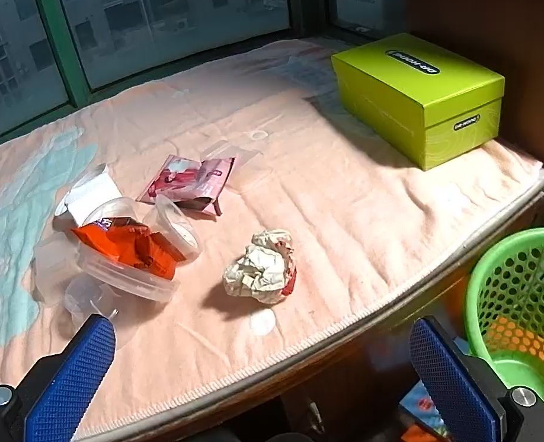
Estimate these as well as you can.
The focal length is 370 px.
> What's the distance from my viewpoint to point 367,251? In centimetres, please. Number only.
31.9
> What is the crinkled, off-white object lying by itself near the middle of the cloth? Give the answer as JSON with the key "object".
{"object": "crumpled paper"}
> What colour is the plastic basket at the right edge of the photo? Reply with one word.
Green
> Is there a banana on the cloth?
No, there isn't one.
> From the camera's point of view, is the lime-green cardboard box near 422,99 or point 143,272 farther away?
lime-green cardboard box near 422,99
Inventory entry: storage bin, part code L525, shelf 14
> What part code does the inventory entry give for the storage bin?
Part code L525
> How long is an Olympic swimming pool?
An Olympic swimming pool is 50 metres long.
